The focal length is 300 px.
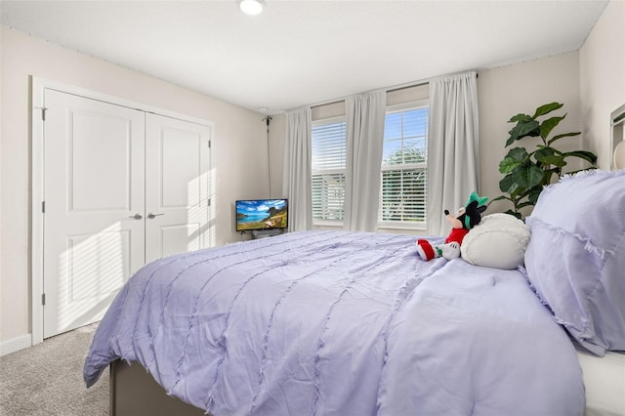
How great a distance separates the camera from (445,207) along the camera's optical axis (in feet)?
11.0

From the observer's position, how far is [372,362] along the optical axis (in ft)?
2.64

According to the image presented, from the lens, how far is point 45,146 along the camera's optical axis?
2586 mm

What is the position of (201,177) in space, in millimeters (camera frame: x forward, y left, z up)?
(3930, 1454, 404)

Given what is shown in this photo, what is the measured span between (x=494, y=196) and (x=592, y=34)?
157cm

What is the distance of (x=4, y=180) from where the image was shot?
2.36 metres

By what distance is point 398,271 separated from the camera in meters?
1.33

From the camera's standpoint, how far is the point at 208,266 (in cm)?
143

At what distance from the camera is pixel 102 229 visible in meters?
2.97

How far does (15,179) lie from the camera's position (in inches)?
95.3

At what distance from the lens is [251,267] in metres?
1.38

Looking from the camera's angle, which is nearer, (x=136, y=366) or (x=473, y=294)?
(x=473, y=294)

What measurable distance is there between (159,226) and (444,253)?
3102mm

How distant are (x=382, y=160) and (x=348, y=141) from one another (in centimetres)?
53

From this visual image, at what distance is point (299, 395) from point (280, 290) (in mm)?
342

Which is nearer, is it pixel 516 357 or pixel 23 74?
pixel 516 357

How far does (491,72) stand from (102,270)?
4.56m

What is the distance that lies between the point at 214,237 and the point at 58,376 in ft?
7.45

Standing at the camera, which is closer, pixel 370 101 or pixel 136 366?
pixel 136 366

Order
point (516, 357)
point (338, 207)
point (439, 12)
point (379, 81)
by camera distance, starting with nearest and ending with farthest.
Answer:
point (516, 357) < point (439, 12) < point (379, 81) < point (338, 207)

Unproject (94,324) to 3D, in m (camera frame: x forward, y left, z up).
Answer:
(2.89, 2.11, -1.13)

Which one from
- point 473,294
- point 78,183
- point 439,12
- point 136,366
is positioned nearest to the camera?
point 473,294

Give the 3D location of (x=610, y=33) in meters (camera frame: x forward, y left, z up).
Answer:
(2.14, -2.13, 1.25)
